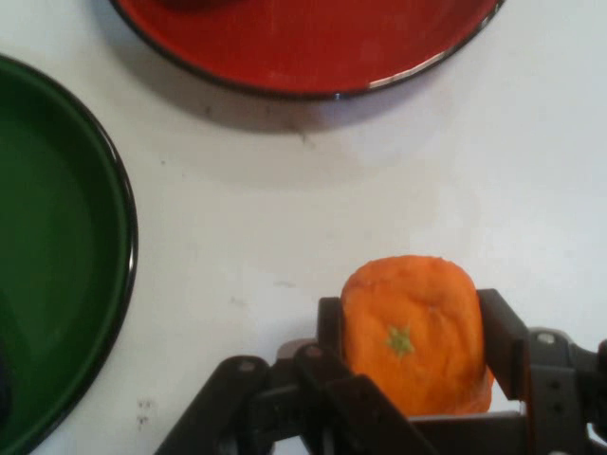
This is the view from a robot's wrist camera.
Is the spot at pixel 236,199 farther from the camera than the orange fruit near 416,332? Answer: yes
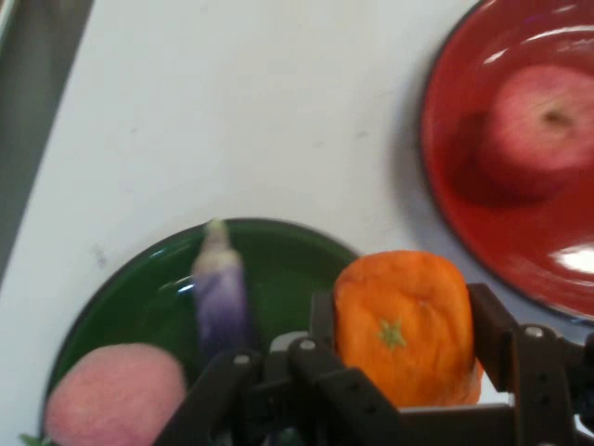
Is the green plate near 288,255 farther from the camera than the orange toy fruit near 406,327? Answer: yes
